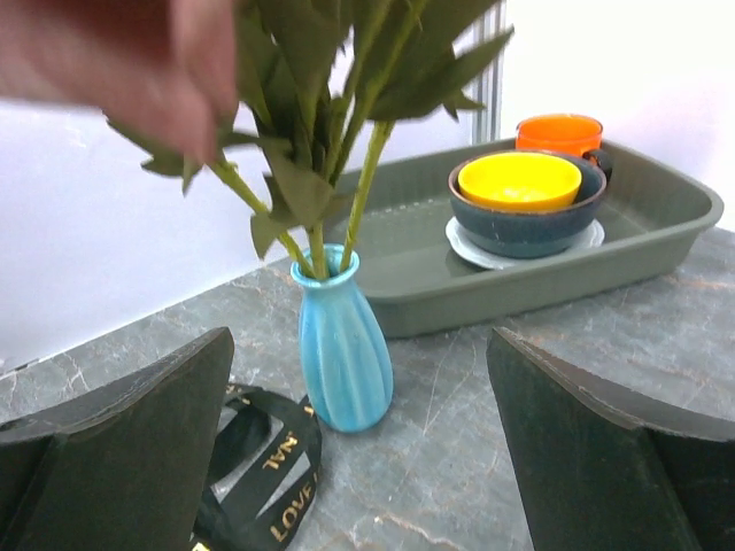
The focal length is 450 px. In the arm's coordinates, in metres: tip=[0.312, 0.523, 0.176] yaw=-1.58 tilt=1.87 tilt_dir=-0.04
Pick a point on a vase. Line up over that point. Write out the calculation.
Vase: at (346, 358)
Spot straight below the gripper: below the picture
Error right in the picture ≈ -0.016 m
Error up in the picture ≈ 0.080 m
Picture right, in the arm's axes = (cos(yaw), sin(yaw)) = (cos(-1.58), sin(-1.58)) = (-0.009, -1.000)
Picture up, in the arm's axes = (-sin(yaw), cos(yaw)) = (1.000, -0.009)
Move = error right × picture right + error up × picture up = -0.016 × (-0.009, -1.000) + 0.080 × (1.000, -0.009) = (0.080, 0.015) m
Target = tip + move = (0.312, 0.523) + (0.080, 0.015) = (0.392, 0.538) m
Distance to move = √(0.080² + 0.015²) = 0.081 m
Lined up before moving (within 0.02 m)? 0.081 ≥ 0.02, so no
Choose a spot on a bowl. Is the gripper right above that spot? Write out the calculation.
Bowl: at (507, 180)
Spot straight below the gripper: below the picture
Error right in the picture ≈ 0.144 m
Error up in the picture ≈ 0.329 m
Picture right, in the arm's axes = (cos(yaw), sin(yaw)) = (cos(-1.58), sin(-1.58)) = (-0.009, -1.000)
Picture up, in the arm's axes = (-sin(yaw), cos(yaw)) = (1.000, -0.009)
Move = error right × picture right + error up × picture up = 0.144 × (-0.009, -1.000) + 0.329 × (1.000, -0.009) = (0.328, -0.147) m
Target = tip + move = (0.312, 0.523) + (0.328, -0.147) = (0.640, 0.376) m
Distance to move = √(0.328² + (-0.147)²) = 0.359 m
Lined up (within 0.02 m)? 0.359 ≥ 0.02, so no
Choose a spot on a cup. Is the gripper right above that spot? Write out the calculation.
Cup: at (572, 134)
Spot straight below the gripper: below the picture
Error right in the picture ≈ 0.227 m
Error up in the picture ≈ 0.378 m
Picture right, in the arm's axes = (cos(yaw), sin(yaw)) = (cos(-1.58), sin(-1.58)) = (-0.009, -1.000)
Picture up, in the arm's axes = (-sin(yaw), cos(yaw)) = (1.000, -0.009)
Move = error right × picture right + error up × picture up = 0.227 × (-0.009, -1.000) + 0.378 × (1.000, -0.009) = (0.376, -0.230) m
Target = tip + move = (0.312, 0.523) + (0.376, -0.230) = (0.688, 0.293) m
Distance to move = √(0.376² + (-0.230)²) = 0.441 m
Lined up (within 0.02 m)? 0.441 ≥ 0.02, so no
